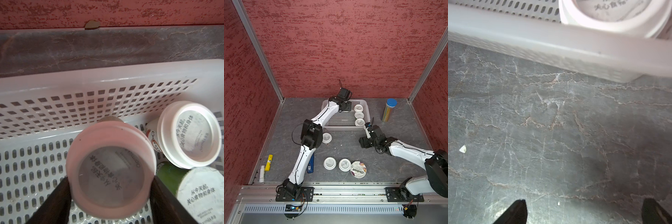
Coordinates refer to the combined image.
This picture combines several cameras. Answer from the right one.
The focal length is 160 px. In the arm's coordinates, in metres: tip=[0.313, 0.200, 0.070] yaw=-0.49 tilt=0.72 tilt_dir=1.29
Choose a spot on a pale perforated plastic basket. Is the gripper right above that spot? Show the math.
Pale perforated plastic basket: pixel (627, 49)
Where the gripper would land: (593, 191)
Error right in the image ≈ 0.026 m
Error up in the image ≈ 0.067 m
Image right, in the arm's axes = (cos(yaw), sin(yaw)) = (cos(-0.49), sin(-0.49)) = (0.882, -0.471)
Image up, in the arm's axes = (-sin(yaw), cos(yaw)) = (0.471, 0.882)
Move = error right × image right + error up × image up = 0.026 × (0.882, -0.471) + 0.067 × (0.471, 0.882) = (0.054, 0.047) m
Goal = tip + move = (0.313, 0.200) + (0.054, 0.047) = (0.367, 0.247) m
Distance to move = √(0.054² + 0.047²) = 0.072 m
Lined up (within 0.02 m)? 0.072 ≥ 0.02, so no
